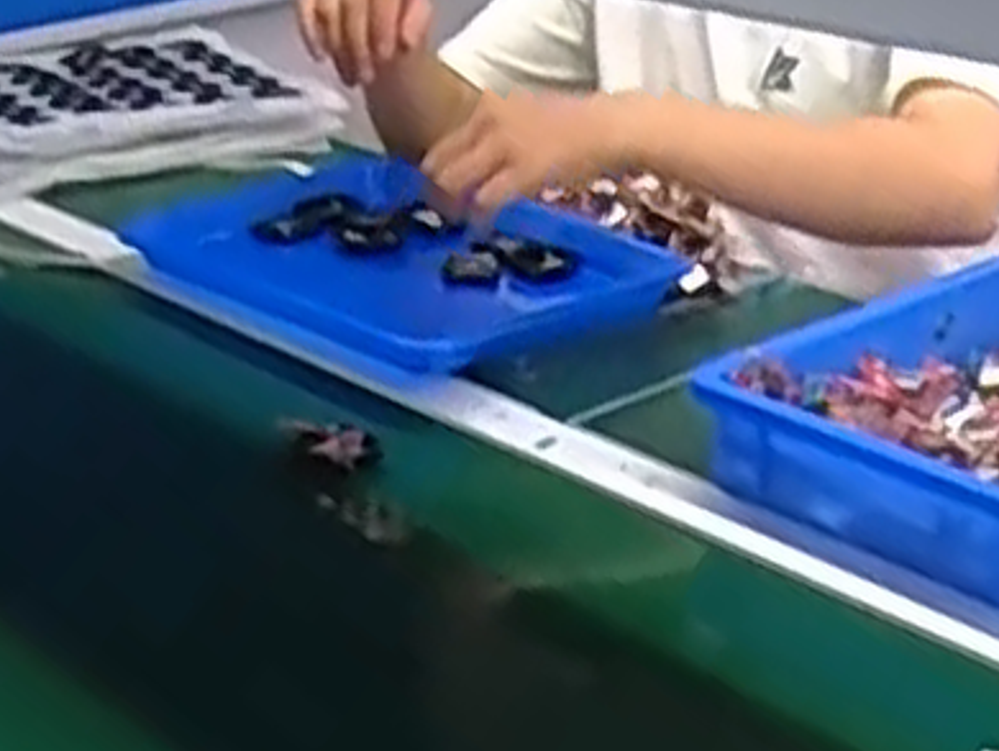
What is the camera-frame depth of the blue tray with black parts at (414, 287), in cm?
118.3
